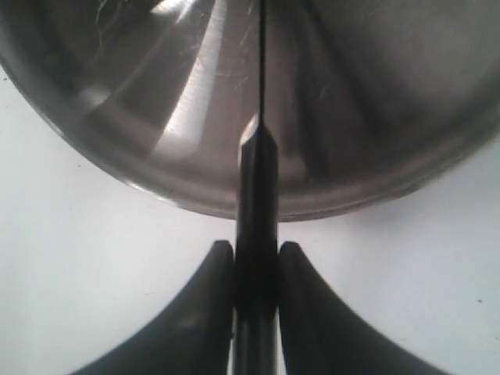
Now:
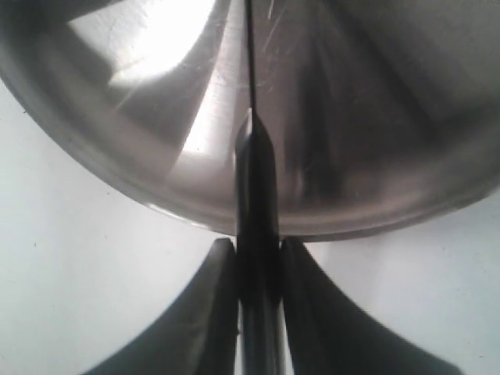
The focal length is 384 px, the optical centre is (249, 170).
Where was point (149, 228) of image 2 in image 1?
[114, 201]
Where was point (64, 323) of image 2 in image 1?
[26, 296]
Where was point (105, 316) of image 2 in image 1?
[68, 289]
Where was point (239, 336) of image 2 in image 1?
moved
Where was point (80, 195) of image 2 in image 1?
[45, 167]
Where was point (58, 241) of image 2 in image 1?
[22, 213]
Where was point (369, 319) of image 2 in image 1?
on the gripper
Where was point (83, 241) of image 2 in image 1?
[48, 213]
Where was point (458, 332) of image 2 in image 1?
[396, 296]
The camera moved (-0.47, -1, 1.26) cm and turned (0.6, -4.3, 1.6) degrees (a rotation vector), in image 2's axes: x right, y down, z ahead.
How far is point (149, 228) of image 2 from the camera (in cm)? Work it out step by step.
Match in image 1: (114, 201)
Lens distortion: small
With the camera's turn undone = (114, 201) rotated by (-0.6, 4.3, -1.6) degrees = (146, 208)
Parallax in y = 208 - 228 = -20 px
Pixels from centre = 208 - 170 = 38 px
Depth = (focal length * move down - pixels from centre * move ahead) / parallax = (384 * (-1) - 38 * 1.26) / (-20) = (-384 - 47.88) / (-20) = -431.88 / (-20) = 21.6 cm
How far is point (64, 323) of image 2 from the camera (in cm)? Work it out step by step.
Match in image 1: (26, 296)
Lens distortion: small
With the camera's turn undone = (26, 296) rotated by (-0.6, 4.3, -1.6) degrees = (66, 301)
Parallax in y = 301 - 323 = -22 px
Pixels from centre = 301 - 170 = 131 px
Depth = (focal length * move down - pixels from centre * move ahead) / parallax = (384 * (-1) - 131 * 1.26) / (-22) = (-384 - 165.06) / (-22) = -549.06 / (-22) = 25.0 cm
